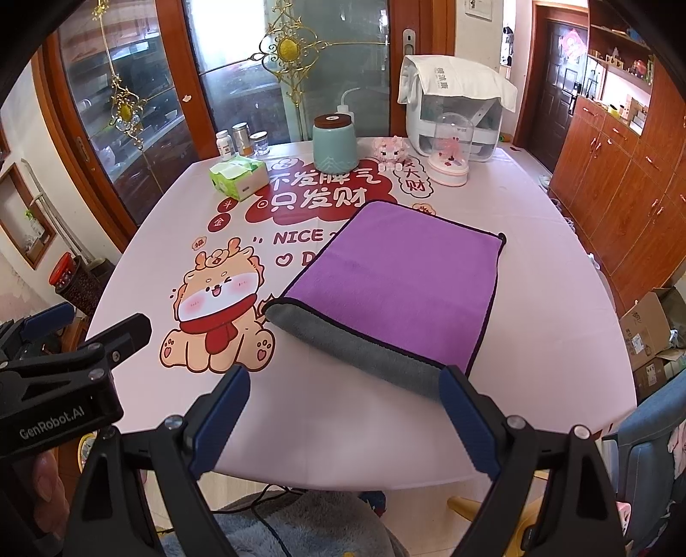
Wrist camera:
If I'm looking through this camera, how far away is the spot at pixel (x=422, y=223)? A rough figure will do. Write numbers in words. forty-seven centimetres
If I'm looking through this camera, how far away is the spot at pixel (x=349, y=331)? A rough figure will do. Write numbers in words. thirty-five centimetres
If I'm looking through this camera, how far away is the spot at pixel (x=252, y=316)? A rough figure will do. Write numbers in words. thirty-eight centimetres
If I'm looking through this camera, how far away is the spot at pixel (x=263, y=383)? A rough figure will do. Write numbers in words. thirty-two centimetres
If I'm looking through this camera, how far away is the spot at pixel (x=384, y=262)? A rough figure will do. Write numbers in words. forty-two centimetres
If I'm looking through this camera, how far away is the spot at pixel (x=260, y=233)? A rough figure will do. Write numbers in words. forty-nine centimetres
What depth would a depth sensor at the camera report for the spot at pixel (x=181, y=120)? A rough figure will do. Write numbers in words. one hundred thirty-nine centimetres
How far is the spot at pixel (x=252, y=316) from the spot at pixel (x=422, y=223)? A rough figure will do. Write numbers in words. thirty-four centimetres
